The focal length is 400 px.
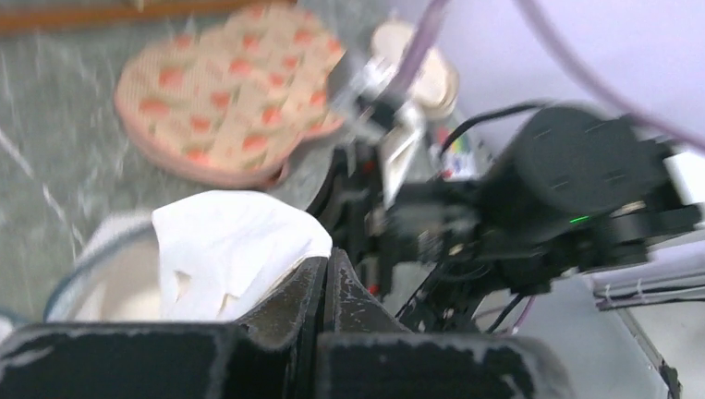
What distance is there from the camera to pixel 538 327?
62.9 cm

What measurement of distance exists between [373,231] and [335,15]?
513mm

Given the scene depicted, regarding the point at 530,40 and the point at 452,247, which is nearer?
the point at 452,247

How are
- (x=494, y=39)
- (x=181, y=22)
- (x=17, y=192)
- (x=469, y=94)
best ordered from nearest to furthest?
(x=17, y=192)
(x=181, y=22)
(x=494, y=39)
(x=469, y=94)

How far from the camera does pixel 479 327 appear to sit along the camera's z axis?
55.8 cm

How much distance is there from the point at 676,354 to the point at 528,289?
644mm

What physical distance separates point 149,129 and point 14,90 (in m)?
0.12

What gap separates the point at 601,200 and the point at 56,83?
453mm

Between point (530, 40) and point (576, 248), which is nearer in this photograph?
point (576, 248)

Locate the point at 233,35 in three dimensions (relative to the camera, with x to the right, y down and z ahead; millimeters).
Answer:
(-143, -196, 476)

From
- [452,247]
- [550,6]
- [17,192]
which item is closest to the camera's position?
[452,247]

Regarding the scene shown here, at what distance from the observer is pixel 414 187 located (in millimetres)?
256

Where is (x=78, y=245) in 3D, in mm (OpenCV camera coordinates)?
(-236, 39, 335)

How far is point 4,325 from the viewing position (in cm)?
29.1

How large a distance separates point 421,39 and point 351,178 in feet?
0.28

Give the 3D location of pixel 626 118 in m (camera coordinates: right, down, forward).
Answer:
(0.136, -0.040, 0.198)

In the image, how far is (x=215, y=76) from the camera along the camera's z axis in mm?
443

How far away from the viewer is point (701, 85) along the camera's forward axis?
549 millimetres

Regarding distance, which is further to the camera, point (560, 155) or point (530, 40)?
point (530, 40)

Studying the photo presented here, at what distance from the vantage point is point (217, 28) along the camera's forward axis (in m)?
0.47

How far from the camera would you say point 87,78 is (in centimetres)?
39.1

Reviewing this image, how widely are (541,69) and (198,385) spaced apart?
29.20 inches

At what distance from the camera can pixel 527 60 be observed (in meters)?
0.67
